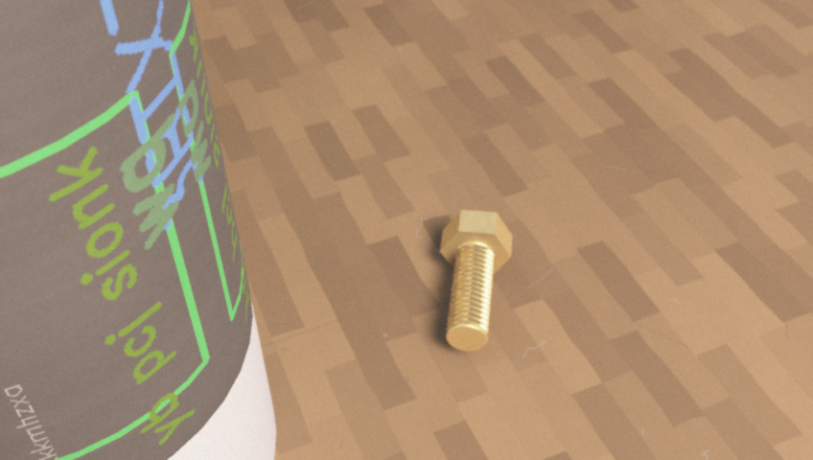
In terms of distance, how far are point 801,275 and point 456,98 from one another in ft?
0.380

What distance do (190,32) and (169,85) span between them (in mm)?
12

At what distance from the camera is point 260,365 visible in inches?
7.27

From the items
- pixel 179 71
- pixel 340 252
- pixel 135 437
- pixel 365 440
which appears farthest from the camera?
pixel 340 252

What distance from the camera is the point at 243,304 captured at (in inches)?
6.52

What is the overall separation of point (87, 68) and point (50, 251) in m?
0.024

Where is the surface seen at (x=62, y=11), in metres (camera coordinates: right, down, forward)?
(-0.037, -0.024, 0.100)

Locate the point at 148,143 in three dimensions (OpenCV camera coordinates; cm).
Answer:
(-3.4, -1.1, 12.0)

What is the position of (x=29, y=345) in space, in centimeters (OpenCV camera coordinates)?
(-5.0, 1.5, 12.2)

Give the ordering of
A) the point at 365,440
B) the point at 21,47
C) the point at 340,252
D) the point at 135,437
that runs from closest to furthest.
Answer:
1. the point at 21,47
2. the point at 135,437
3. the point at 365,440
4. the point at 340,252

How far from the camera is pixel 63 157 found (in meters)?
0.109

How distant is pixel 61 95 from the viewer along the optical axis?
0.105 metres

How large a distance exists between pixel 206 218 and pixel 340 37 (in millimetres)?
189

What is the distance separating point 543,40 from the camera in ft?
1.033

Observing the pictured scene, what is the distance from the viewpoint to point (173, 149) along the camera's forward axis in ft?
0.414

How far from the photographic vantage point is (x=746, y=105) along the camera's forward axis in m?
0.287

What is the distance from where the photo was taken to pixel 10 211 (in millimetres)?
108

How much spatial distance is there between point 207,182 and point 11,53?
0.046 m

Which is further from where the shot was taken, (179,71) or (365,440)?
(365,440)

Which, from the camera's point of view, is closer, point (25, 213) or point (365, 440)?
point (25, 213)

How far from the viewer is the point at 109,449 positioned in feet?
0.471

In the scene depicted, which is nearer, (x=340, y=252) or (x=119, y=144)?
(x=119, y=144)
